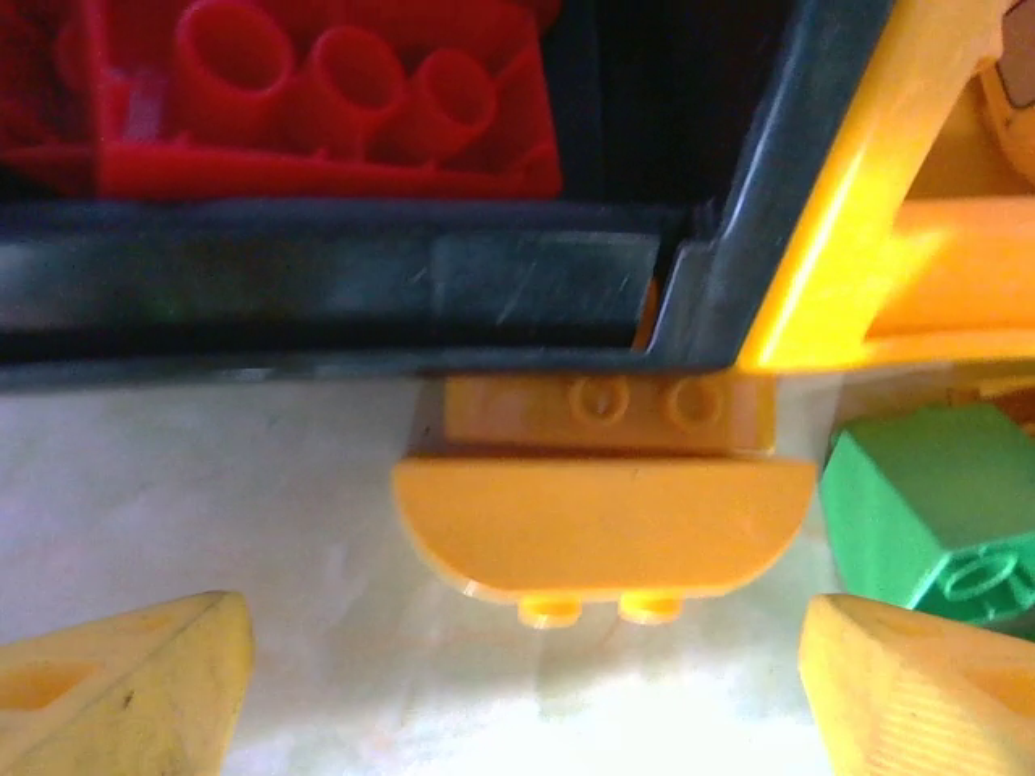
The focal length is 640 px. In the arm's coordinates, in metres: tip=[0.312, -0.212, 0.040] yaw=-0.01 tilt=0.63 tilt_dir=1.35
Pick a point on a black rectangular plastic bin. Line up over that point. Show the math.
Black rectangular plastic bin: pixel (324, 275)
Where the gripper would land: (524, 586)
Offset right in the image: about -0.028 m
Offset up in the image: about 0.042 m
Image right, in the arm's axes = (cos(yaw), sin(yaw)) = (cos(-0.01), sin(-0.01)) = (1.000, -0.010)
Image up, in the arm's axes = (-sin(yaw), cos(yaw)) = (0.010, 1.000)
Move = offset right * image right + offset up * image up = -0.028 * (1.000, -0.010) + 0.042 * (0.010, 1.000) = (-0.028, 0.042) m
Goal = tip + move = (0.312, -0.212) + (-0.028, 0.042) = (0.284, -0.170) m
Length of the move = sqrt((-0.028)^2 + 0.042^2) = 0.050 m
Lined up to begin with (within 0.02 m)? 0.050 >= 0.02, so no
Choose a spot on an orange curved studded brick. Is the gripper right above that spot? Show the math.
Orange curved studded brick: pixel (607, 518)
Where the gripper would land: (524, 586)
Offset right in the image: about 0.011 m
Offset up in the image: about 0.010 m
Image right, in the arm's axes = (cos(yaw), sin(yaw)) = (cos(-0.01), sin(-0.01)) = (1.000, -0.010)
Image up, in the arm's axes = (-sin(yaw), cos(yaw)) = (0.010, 1.000)
Move = offset right * image right + offset up * image up = 0.011 * (1.000, -0.010) + 0.010 * (0.010, 1.000) = (0.011, 0.010) m
Goal = tip + move = (0.312, -0.212) + (0.011, 0.010) = (0.323, -0.202) m
Length of the move = sqrt(0.011^2 + 0.010^2) = 0.015 m
Lined up (within 0.02 m)? 0.015 < 0.02, so yes
